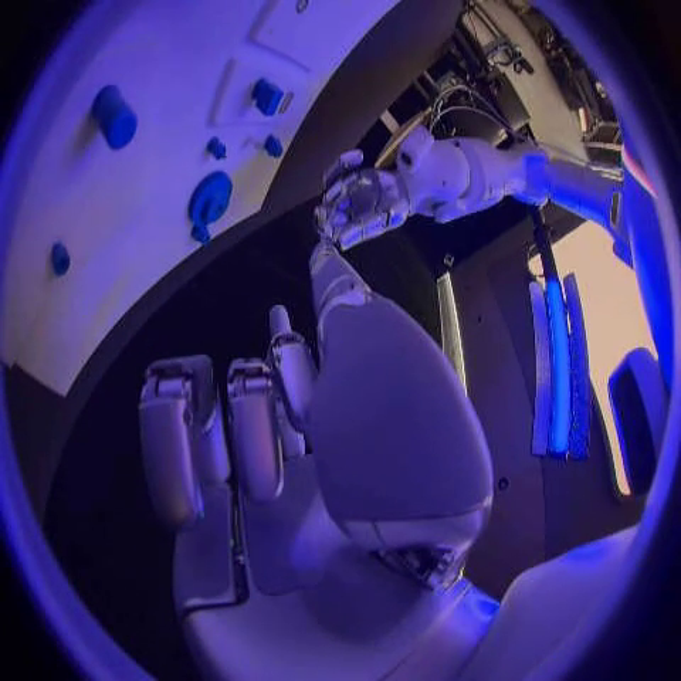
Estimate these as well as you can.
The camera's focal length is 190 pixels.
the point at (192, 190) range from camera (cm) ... 14.7
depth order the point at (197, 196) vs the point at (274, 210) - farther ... point at (274, 210)
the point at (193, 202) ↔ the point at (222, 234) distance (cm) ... 13.6
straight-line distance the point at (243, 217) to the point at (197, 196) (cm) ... 16.4
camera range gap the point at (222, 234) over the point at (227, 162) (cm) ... 11.8
